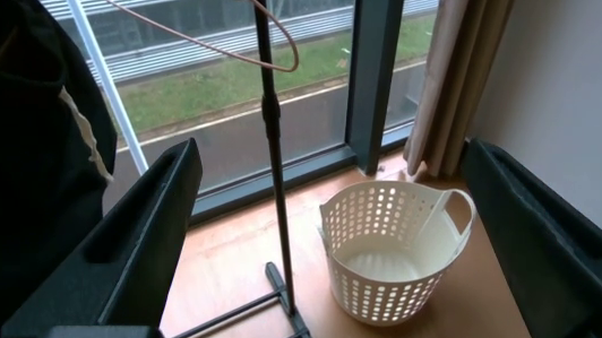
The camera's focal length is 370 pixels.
[request] Looking at this photo, what's the depth of the spot at column 420, row 46?
[reply] The depth is 128.5 cm.
[request] The spot at column 251, row 103 closer than 200 cm to the lens? Reply YES or NO.
[reply] YES
[request] Let me know the depth of the spot at column 146, row 41.
[reply] Roughly 94.4 cm from the viewpoint.
[request] Where along the depth axis is the spot at column 277, row 309, counting from the camera?
[reply] Maybe 110.1 cm.
[request] Straight-line distance, the spot at column 251, row 103 to the spot at column 277, row 309?
[reply] About 63.0 cm.
[request] Please report the distance between the lens and the spot at column 495, row 319.
[reply] Its depth is about 114.9 cm.
[request] What's the camera's distance to the spot at column 600, row 72?
[reply] The depth is 104.0 cm.
[request] Tell me how far into the scene the spot at column 100, row 123 sits, measured from the camera.
[reply] Maybe 52.0 cm.
